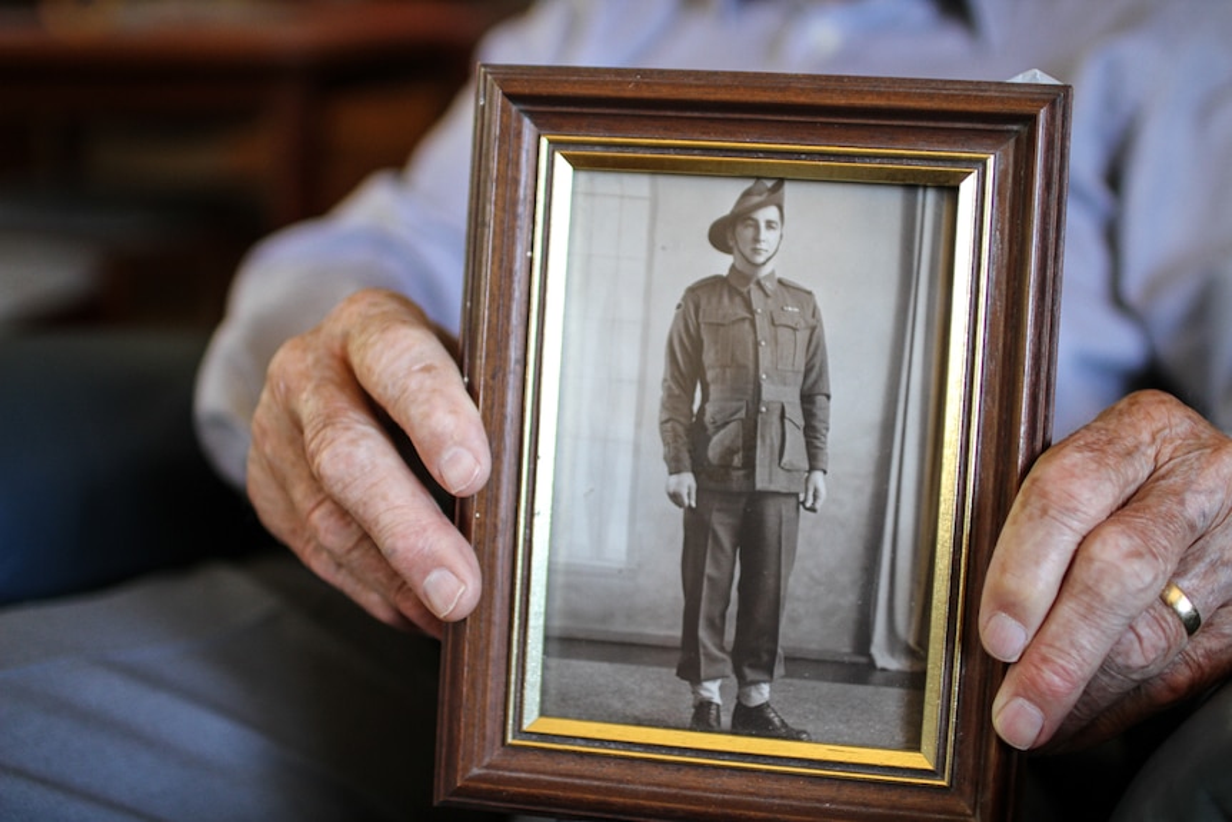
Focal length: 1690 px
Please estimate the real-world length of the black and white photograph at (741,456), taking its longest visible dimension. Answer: 17.0 cm, roughly.
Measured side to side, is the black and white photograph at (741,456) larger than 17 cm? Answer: no
